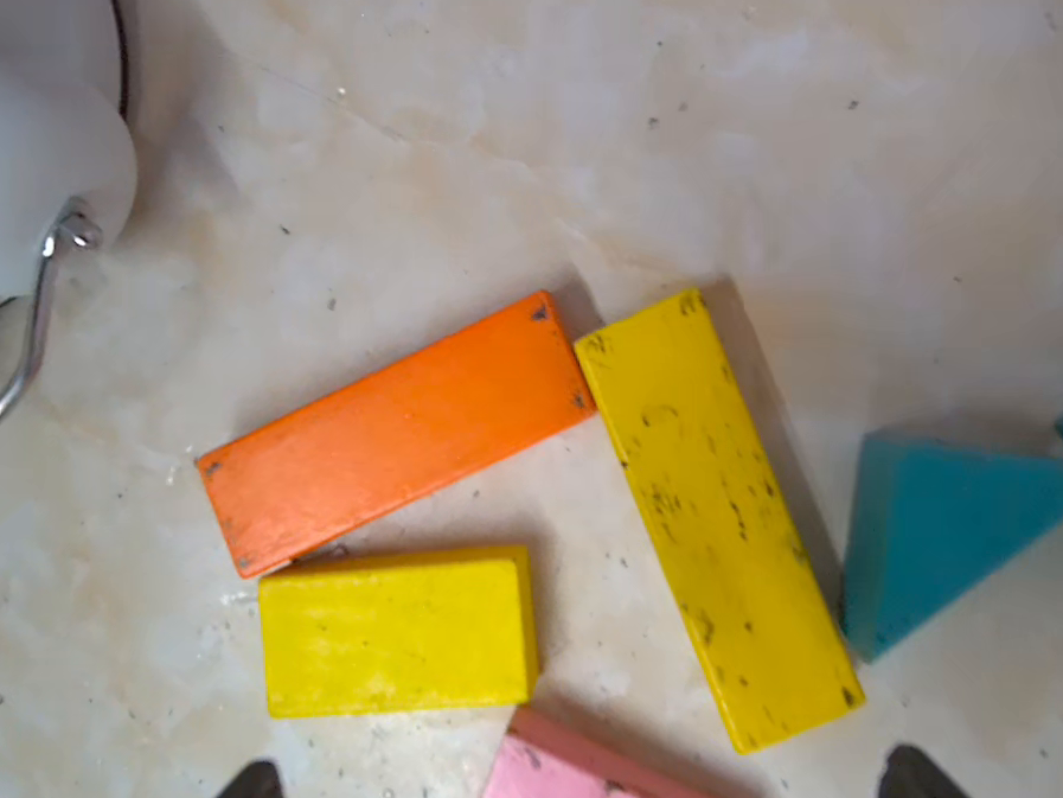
### If a tool sweeps the orange bar at (402,435) rightward in the camera image, does the orange bar at (402,435) get closer to the long yellow bar at (721,519)?
yes

### Reading the photo as a north-up map, which of the orange bar at (402,435) or the short yellow bar at (402,630) would you reach first when walking in from its southern edge?
the short yellow bar

### Tallying items from right to left across the image, does the long yellow bar at (721,519) get tallied before the orange bar at (402,435)?
yes

